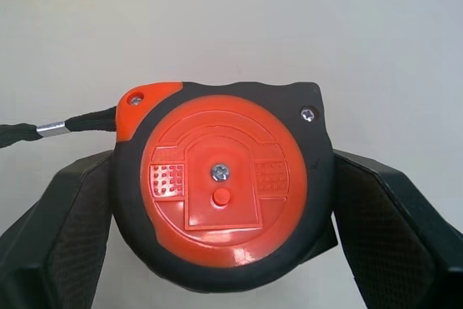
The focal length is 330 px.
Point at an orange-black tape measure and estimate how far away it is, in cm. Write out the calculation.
Position in the image: (221, 204)
Edges: (115, 186), (331, 186)
Size in the image = 331 - 115 = 216 px
True size ≈ 5.5 cm
Distance = focal length × true size / size in the image = 330 × 5.5 / 216 = 8.4 cm
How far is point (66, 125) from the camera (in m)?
0.127
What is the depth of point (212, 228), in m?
0.076
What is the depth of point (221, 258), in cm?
7.4
